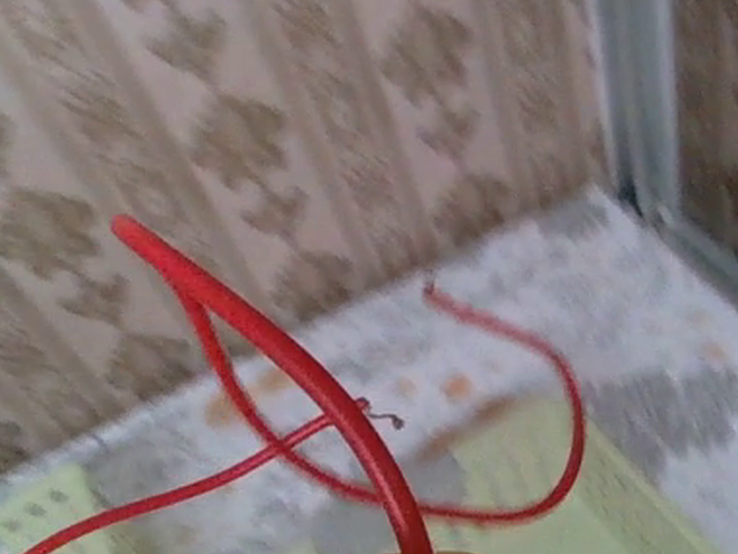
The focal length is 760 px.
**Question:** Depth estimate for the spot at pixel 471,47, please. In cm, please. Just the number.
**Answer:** 53.3

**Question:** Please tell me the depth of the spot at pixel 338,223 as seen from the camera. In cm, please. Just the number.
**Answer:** 58.0

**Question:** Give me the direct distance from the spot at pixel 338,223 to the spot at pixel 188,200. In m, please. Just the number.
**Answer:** 0.112

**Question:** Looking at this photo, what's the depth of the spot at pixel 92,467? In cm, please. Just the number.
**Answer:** 56.5

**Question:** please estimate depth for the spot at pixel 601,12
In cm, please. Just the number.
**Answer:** 53.7

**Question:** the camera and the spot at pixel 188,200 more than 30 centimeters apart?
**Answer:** yes

